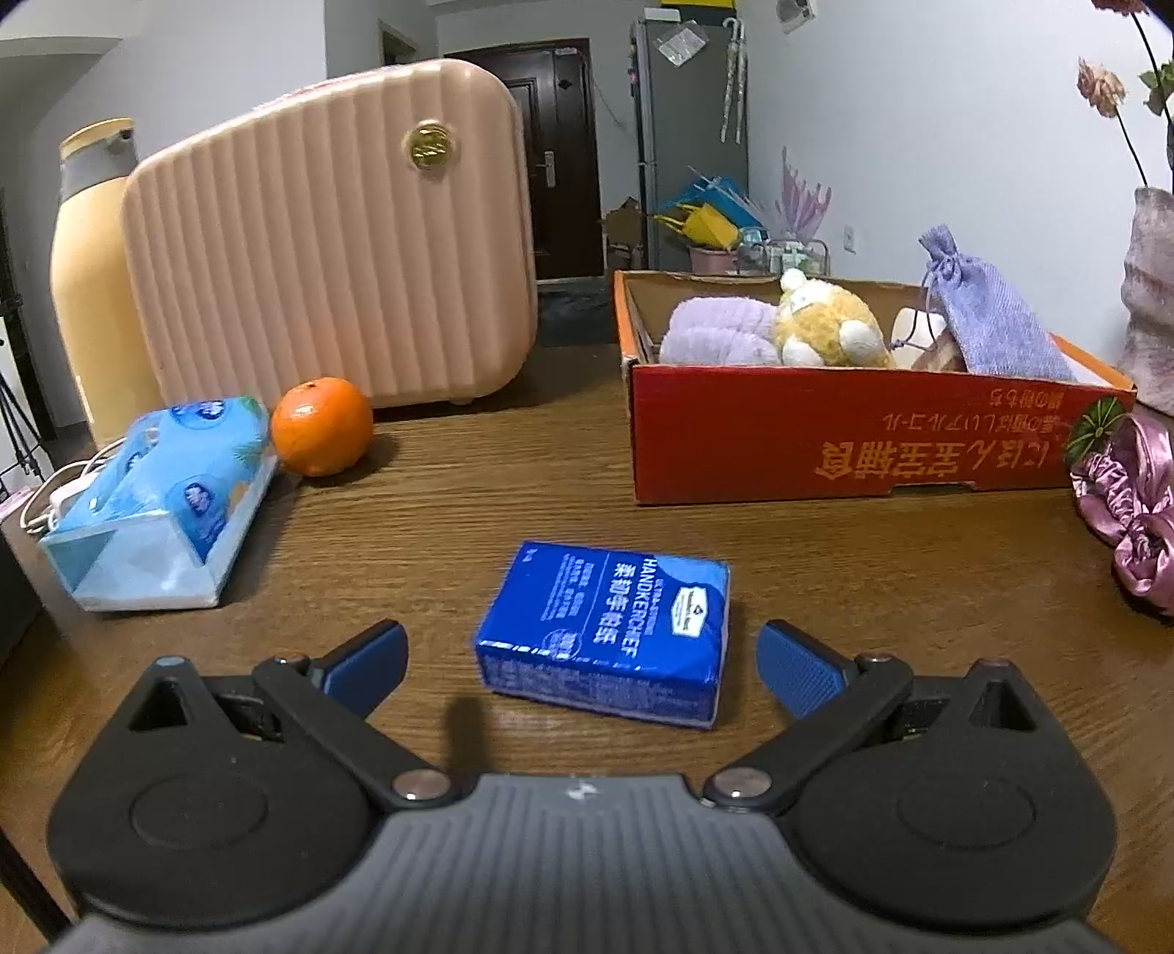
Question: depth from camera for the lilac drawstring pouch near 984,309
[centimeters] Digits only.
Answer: 23.1

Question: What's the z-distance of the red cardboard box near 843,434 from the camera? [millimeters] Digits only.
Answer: 229

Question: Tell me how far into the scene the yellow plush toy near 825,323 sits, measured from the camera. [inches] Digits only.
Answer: 8.8

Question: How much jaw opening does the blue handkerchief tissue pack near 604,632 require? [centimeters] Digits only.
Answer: 7.4

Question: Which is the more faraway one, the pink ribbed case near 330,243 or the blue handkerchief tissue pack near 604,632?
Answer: pink ribbed case

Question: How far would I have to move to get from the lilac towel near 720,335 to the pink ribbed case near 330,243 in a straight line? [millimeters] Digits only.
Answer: 245

